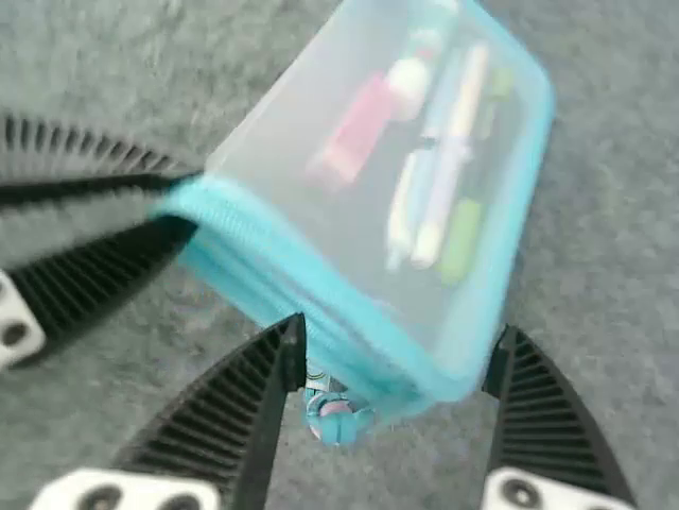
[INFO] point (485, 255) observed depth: 22.2 centimeters.
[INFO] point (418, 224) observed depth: 21.6 centimeters.
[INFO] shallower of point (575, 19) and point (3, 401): Point (3, 401).
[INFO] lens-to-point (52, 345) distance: 10.6 centimeters.
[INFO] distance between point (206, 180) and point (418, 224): 10.4 centimeters.
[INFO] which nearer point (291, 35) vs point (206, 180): Point (206, 180).
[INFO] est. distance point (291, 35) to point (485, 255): 15.5 centimeters.
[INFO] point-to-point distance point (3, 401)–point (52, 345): 14.8 centimeters.
